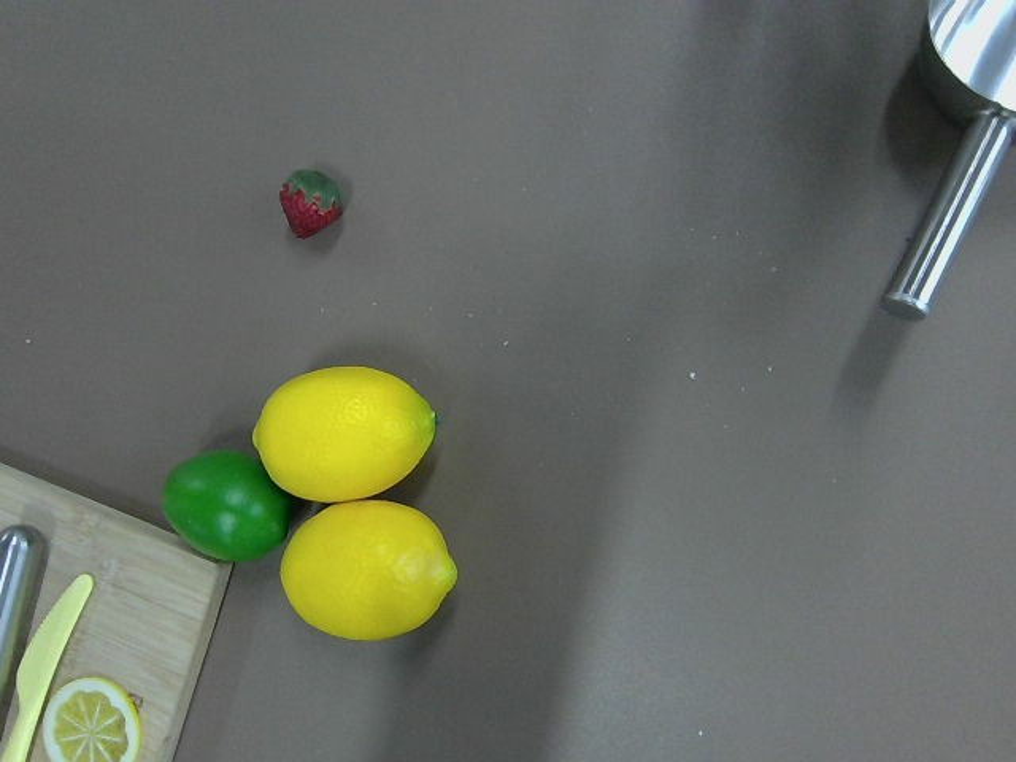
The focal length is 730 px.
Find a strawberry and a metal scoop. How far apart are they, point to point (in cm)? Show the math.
Strawberry: pixel (308, 194), depth ≈ 38.5 cm
Metal scoop: pixel (969, 46), depth ≈ 32.5 cm
Offset across the image ≈ 31.4 cm
Depth offset = 38.5 − 32.5 = 6.0 cm
Distance = √(offset across the image² + depth offset²) = √(31.4² + 6.0²) = 32.0 cm
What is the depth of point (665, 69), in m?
0.38
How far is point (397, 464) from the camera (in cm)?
35.3
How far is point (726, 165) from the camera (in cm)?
37.3
